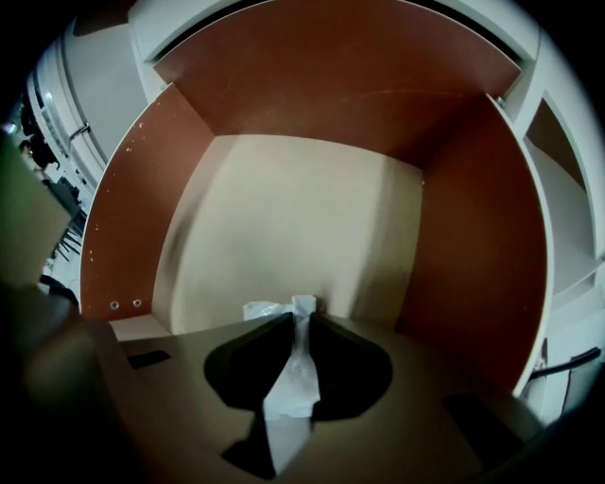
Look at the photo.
**I want to know how far the point at [309, 267] is from the camera. Use inches. Leave out the unit.**
4.6

**How far back from the lens is the point at [390, 157]? Use inches. Leave out the unit.**
4.8

**distance from camera to the point at [394, 181]? Use inches. Leave out the unit.**
4.7

**Please report the distance between the lens and the point at [400, 262]. Use inches. Leave out the unit.**
4.3

**Looking at this photo, what's the depth of the point at [250, 274]? Use inches. Leave out the unit.**
4.8

**Tell me how far into the scene the point at [351, 196] sits, measured from the camera. Use inches. Leave out the unit.**
4.8

**How far is the point at [358, 204] from where the picture was taken? Use inches. Leave out the unit.**
4.7

